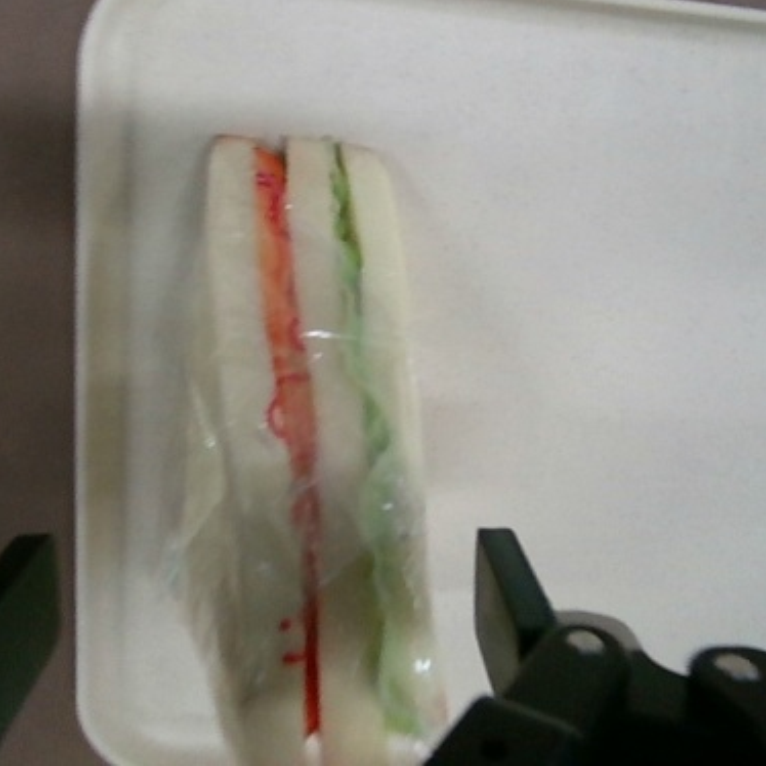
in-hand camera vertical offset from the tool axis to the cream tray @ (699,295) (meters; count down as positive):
-0.034
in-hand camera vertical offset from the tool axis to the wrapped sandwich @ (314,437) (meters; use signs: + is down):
-0.016
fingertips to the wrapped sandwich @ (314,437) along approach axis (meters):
0.016
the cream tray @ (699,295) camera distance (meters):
0.247
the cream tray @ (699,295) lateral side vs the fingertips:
right
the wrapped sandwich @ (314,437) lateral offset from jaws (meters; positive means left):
+0.002
